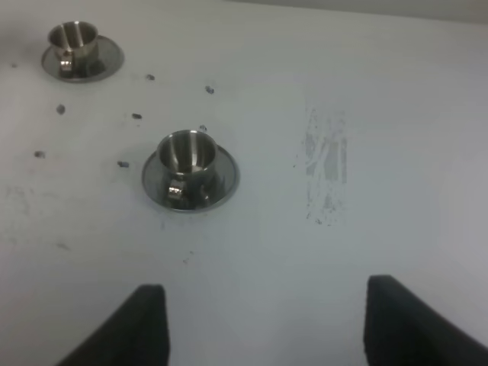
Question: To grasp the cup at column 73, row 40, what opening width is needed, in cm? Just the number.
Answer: 5.1

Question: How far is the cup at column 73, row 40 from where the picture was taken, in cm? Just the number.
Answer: 57.6

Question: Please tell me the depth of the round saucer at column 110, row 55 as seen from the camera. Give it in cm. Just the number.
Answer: 58.9

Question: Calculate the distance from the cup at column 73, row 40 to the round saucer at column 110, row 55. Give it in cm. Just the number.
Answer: 4.7

